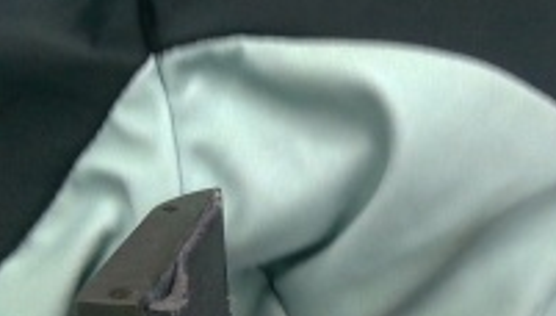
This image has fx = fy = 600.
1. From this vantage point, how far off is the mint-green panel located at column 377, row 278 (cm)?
approximately 14 cm
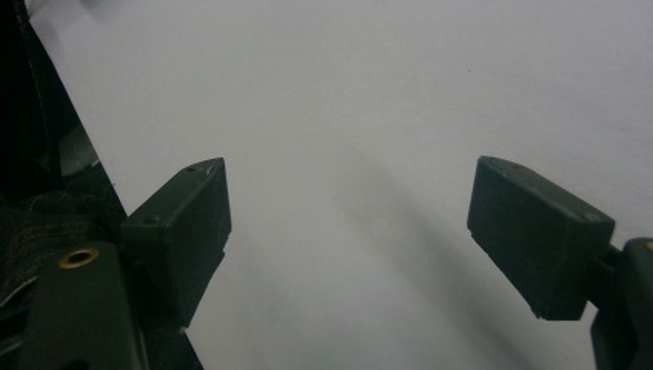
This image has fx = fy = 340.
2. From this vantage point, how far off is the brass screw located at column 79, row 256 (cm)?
approximately 7 cm
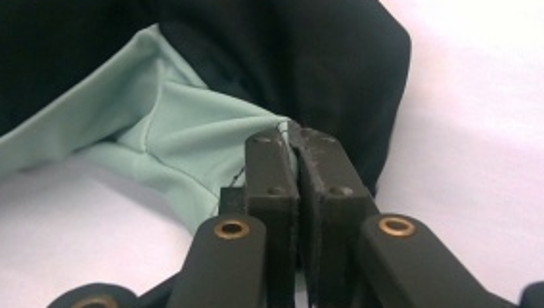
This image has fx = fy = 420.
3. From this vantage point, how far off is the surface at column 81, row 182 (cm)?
approximately 20 cm
